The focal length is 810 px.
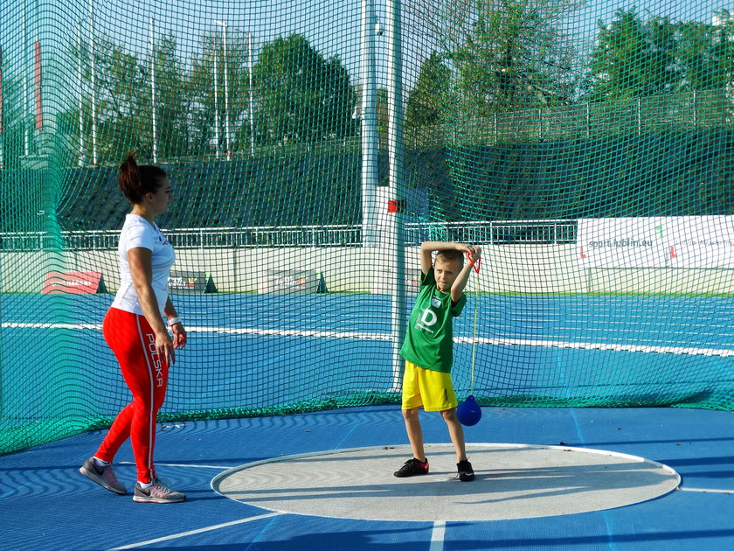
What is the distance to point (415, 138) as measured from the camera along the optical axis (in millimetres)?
7895

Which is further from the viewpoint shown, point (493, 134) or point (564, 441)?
point (493, 134)

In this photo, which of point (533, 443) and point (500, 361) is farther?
point (500, 361)

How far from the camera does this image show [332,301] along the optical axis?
15.0 metres

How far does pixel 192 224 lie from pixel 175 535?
374 inches

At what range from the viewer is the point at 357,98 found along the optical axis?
7918 mm

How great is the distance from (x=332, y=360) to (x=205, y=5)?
4.68m

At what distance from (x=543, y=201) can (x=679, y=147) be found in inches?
59.6

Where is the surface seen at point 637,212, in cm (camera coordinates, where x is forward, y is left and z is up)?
(905, -303, 70)

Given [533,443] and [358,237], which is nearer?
[533,443]

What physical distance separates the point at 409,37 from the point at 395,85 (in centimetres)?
55

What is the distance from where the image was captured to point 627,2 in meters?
7.80

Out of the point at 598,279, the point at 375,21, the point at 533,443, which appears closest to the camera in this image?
the point at 533,443

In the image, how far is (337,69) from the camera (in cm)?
781

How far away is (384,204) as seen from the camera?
794 cm

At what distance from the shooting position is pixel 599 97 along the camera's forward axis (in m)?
8.01

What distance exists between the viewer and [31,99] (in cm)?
625

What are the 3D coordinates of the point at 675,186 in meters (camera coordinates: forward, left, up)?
(8.52, -3.26, 0.94)

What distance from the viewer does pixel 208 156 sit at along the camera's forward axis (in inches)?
361

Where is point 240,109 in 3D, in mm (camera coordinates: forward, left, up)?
(8531, 1336, 1752)

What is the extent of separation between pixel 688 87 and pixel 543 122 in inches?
56.5

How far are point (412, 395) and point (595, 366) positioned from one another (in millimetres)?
5005

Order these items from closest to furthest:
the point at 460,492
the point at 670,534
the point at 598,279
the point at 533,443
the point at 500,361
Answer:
1. the point at 670,534
2. the point at 460,492
3. the point at 533,443
4. the point at 500,361
5. the point at 598,279
